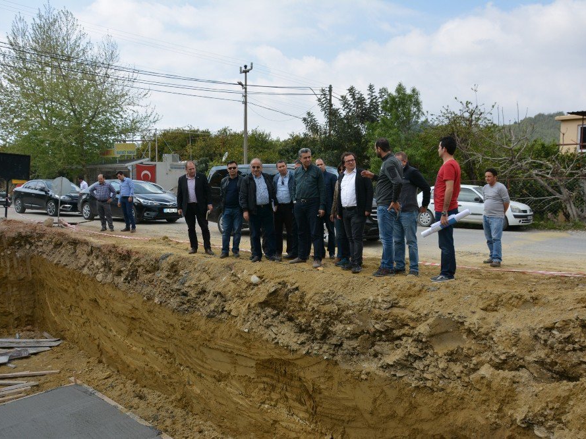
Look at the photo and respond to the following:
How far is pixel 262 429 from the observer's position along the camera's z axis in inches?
220

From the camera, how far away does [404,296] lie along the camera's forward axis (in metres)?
4.67

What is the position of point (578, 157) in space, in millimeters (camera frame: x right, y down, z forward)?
(10134, -2200, 16824)

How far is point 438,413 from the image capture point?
397cm

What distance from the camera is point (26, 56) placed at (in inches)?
1212

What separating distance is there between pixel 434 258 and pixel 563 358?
5.75 m

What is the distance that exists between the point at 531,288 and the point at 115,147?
109 feet

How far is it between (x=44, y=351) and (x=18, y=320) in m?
1.73

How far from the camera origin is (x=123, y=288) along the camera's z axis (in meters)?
8.24

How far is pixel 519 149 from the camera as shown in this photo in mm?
18159

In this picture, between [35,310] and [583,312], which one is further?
[35,310]

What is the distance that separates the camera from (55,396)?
7.69 metres

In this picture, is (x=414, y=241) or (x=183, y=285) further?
(x=183, y=285)

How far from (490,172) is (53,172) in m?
32.0

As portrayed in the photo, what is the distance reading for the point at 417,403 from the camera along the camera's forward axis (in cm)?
413

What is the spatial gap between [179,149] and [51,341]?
153 ft

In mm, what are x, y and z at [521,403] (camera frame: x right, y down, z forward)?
(1678, 1353, 3497)

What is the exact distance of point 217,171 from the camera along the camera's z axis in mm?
12680

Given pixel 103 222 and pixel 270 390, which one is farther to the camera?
pixel 103 222

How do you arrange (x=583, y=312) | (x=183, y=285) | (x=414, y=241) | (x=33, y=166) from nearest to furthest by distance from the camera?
1. (x=583, y=312)
2. (x=414, y=241)
3. (x=183, y=285)
4. (x=33, y=166)

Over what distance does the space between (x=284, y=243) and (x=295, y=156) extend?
69.8 ft

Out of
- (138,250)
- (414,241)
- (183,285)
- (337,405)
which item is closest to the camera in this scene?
(337,405)

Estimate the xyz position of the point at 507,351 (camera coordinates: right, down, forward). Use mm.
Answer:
(1676, 1028, 3708)
